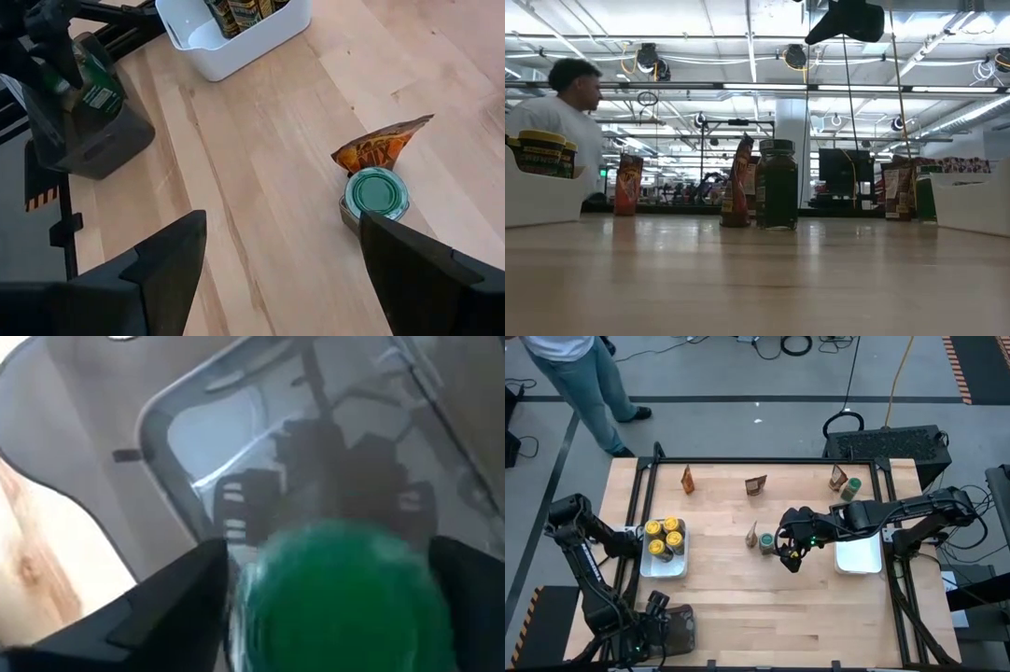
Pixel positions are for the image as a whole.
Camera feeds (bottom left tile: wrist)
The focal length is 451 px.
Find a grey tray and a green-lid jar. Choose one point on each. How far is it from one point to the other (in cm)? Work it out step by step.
Grey tray: pixel (64, 368), depth ≈ 20.1 cm
Green-lid jar: pixel (341, 604), depth ≈ 8.3 cm
Difference in the image plane ≈ 13.2 cm
Depth difference = 20.1 - 8.3 = 11.8 cm
Total distance = sqrt(difference in the image plane^2 + depth difference^2) = sqrt(13.2^2 + 11.8^2) = 17.7 cm
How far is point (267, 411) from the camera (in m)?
0.197
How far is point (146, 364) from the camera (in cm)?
19.9
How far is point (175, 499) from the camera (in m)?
0.202
